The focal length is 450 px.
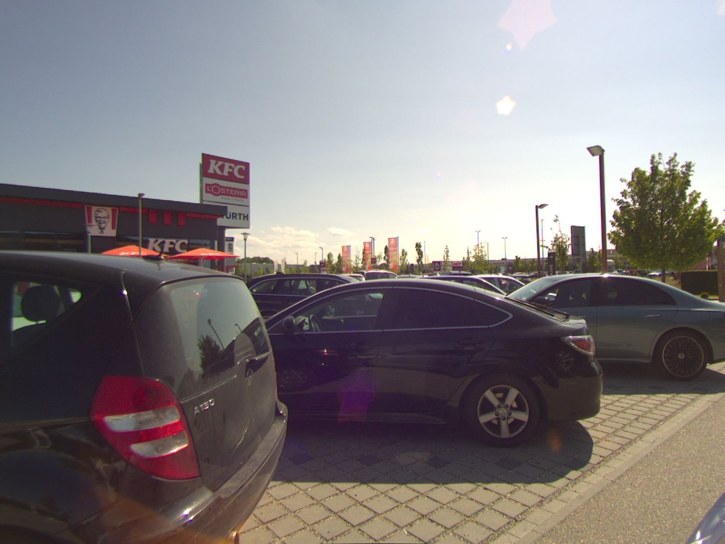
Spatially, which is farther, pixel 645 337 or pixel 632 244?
pixel 632 244

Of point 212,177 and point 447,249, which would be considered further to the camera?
point 212,177

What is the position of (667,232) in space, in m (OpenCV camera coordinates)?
(10.18, -1.25, 14.57)

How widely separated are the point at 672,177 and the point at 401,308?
46.0ft

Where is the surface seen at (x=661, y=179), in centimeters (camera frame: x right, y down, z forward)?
(977, -291, 1428)

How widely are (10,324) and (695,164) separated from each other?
1732cm

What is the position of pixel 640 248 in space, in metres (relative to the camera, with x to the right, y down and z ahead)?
(9.09, -0.74, 14.35)

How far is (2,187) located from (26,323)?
3265cm

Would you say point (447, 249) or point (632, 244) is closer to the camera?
point (632, 244)

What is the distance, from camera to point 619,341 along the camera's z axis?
6.25m

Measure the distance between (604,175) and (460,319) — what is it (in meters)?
14.9

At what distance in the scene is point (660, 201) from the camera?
14.8 m

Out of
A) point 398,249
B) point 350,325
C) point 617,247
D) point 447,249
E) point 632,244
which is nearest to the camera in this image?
point 350,325

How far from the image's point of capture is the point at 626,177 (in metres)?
15.7

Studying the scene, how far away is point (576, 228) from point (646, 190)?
3093 centimetres

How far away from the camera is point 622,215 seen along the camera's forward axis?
14.8 meters

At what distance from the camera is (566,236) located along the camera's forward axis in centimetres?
3652

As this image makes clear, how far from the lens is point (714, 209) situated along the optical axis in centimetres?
1412

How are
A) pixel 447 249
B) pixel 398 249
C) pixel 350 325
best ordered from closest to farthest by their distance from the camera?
pixel 350 325, pixel 447 249, pixel 398 249

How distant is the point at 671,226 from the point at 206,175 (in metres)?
65.5

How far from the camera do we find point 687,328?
613cm

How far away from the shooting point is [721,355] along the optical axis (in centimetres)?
605

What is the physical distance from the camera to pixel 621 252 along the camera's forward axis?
609 inches
